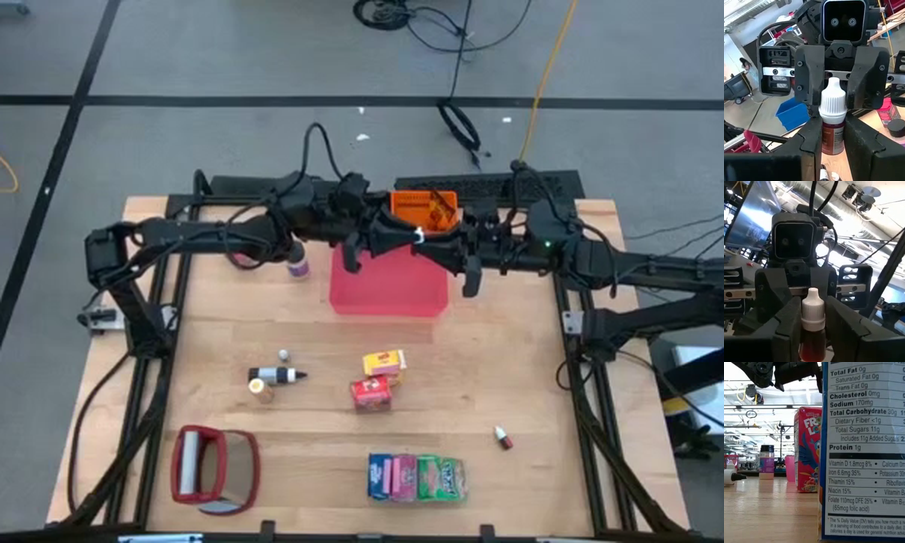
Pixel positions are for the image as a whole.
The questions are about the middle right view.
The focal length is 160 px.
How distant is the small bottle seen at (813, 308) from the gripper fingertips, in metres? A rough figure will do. Roughly 0.01m
